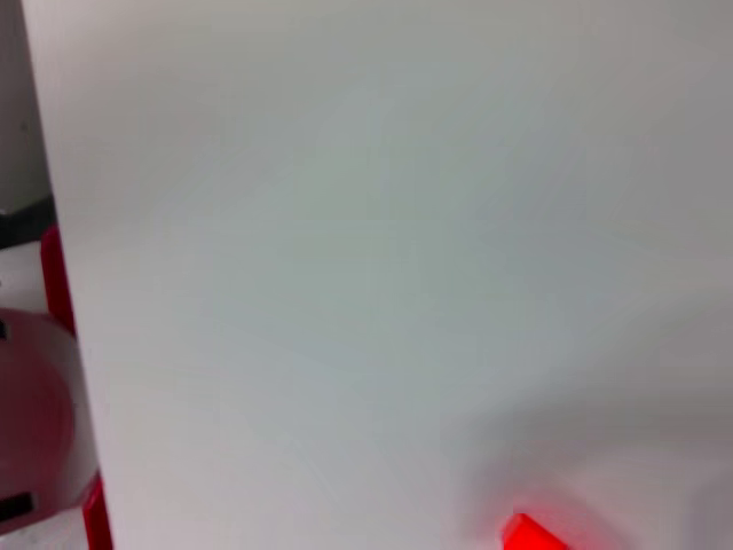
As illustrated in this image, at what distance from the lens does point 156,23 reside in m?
0.24

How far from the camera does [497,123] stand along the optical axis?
22.4cm

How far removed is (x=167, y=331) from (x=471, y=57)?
0.440 feet

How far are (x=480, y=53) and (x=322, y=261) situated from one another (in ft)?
0.28

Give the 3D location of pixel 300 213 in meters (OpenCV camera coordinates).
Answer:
(-0.024, -0.021, 0.229)

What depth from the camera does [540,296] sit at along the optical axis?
0.22 m

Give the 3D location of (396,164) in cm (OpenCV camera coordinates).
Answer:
(0.8, -3.7, 22.6)

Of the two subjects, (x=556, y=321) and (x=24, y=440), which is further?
(x=24, y=440)

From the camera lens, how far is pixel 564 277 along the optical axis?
217mm

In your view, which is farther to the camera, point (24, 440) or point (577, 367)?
point (24, 440)

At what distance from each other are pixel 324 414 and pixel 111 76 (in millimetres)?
137

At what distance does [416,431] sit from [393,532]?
3.3cm

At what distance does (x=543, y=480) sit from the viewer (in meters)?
0.22

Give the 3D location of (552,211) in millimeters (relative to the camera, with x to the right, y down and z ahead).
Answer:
(56, -21, 219)

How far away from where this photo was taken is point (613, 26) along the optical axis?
222mm

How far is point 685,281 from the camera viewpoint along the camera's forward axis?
0.697ft

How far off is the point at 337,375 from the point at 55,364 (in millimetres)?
569

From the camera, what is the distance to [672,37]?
0.22 metres

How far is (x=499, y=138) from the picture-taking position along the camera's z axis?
223 mm

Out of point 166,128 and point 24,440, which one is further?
point 24,440

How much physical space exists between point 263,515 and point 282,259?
83 mm
